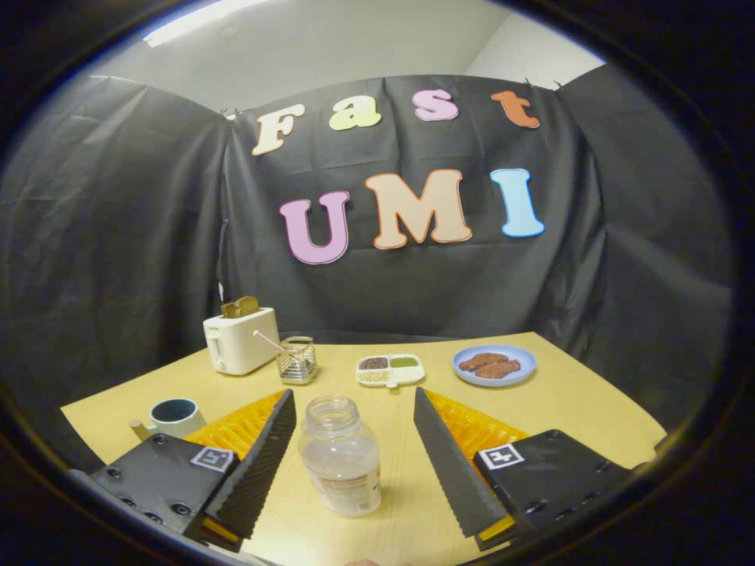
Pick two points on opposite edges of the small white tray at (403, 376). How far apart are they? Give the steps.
Actual span ≈ 14.9 cm
Edge pixels: (356, 373), (424, 369)
Apparent span = √((424 - 356)² + (373 - 369)²) = 68 px
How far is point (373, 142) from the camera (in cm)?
86.8
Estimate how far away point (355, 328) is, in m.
0.976
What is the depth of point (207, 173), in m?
1.022
